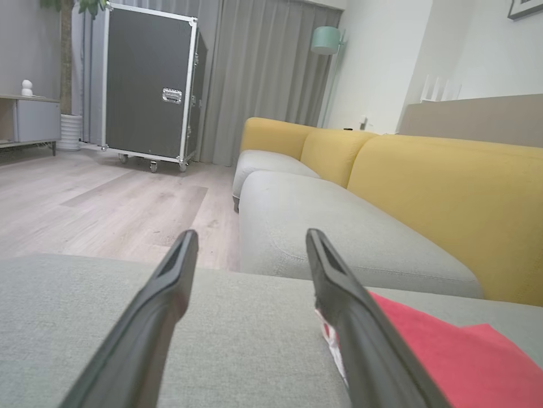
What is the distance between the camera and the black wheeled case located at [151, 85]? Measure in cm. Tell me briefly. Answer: Somewhere near 226 cm.
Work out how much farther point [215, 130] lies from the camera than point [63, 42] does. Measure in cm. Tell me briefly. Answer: 103 cm.
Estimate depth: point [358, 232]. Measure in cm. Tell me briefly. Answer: 75 cm.
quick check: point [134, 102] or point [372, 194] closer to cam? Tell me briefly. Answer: It's point [372, 194].
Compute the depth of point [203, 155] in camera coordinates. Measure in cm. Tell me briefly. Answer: It's roughly 355 cm from the lens.
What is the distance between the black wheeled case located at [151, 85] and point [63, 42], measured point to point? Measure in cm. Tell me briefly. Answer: Roughly 113 cm.
